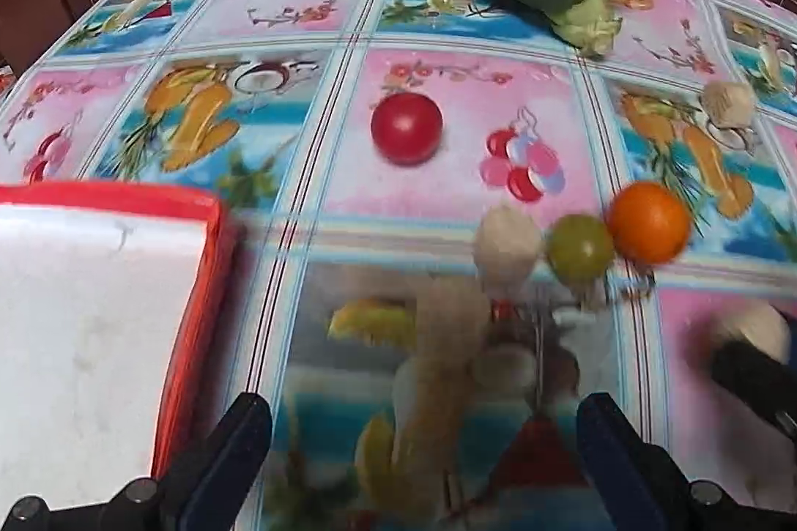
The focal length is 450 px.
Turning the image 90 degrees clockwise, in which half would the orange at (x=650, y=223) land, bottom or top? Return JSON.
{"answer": "bottom"}
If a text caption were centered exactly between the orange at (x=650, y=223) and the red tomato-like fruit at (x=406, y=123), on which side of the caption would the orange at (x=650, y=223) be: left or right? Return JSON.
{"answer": "right"}
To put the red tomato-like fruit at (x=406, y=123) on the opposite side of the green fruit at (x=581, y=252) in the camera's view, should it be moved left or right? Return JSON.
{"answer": "right"}
